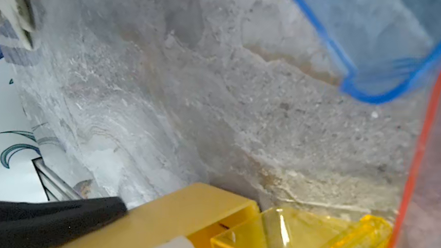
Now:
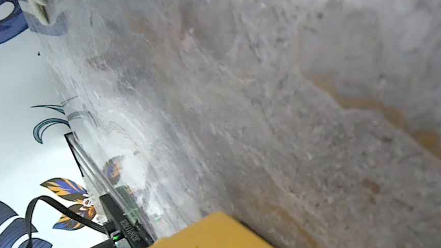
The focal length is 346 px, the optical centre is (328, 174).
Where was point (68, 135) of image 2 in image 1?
[36, 160]
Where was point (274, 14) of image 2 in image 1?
[226, 13]
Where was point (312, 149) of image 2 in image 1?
[252, 94]
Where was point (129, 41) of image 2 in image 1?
[119, 49]
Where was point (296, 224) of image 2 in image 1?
[246, 154]
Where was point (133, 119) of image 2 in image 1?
[116, 117]
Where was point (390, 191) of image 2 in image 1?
[294, 105]
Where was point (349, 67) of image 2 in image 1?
[267, 36]
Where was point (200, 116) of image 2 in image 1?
[177, 95]
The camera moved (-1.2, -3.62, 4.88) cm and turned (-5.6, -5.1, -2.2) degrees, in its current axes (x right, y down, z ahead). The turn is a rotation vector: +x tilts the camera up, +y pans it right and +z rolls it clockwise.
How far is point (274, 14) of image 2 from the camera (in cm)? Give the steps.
Match in image 1: (226, 13)
Lens distortion: small, but non-square pixels can throw off triangulation
Estimated depth ≈ 7.2 cm
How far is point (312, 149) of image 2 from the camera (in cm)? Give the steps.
Match in image 1: (252, 94)
Lens distortion: small, but non-square pixels can throw off triangulation
Estimated depth ≈ 7.9 cm
